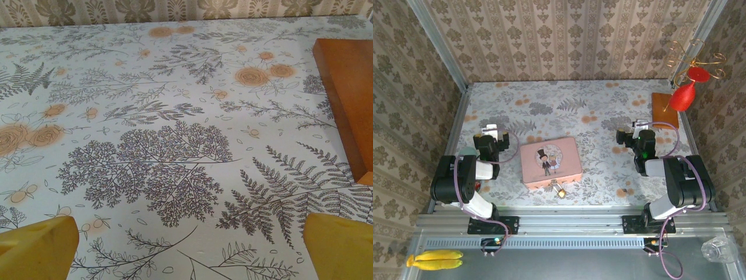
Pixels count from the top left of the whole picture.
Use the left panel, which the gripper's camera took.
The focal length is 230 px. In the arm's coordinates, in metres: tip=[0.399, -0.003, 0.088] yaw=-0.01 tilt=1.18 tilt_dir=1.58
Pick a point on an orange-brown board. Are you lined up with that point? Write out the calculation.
Orange-brown board: at (349, 87)
Going straight down, the gripper lands at: (195, 270)
Gap right in the image ≈ 0.168 m
Gap up in the image ≈ 0.161 m
Image right, in the arm's axes = (cos(yaw), sin(yaw)) = (cos(-0.01), sin(-0.01)) = (1.000, -0.010)
Image up, in the arm's axes = (-sin(yaw), cos(yaw)) = (0.010, 1.000)
Move = gap right · image right + gap up · image up = 0.168 · (1.000, -0.010) + 0.161 · (0.010, 1.000) = (0.170, 0.159) m
Goal = tip + move = (0.399, -0.003) + (0.170, 0.159) = (0.569, 0.156) m
Distance to move = √(0.170² + 0.159²) = 0.233 m
Lined up (within 0.02 m)? 0.233 ≥ 0.02, so no
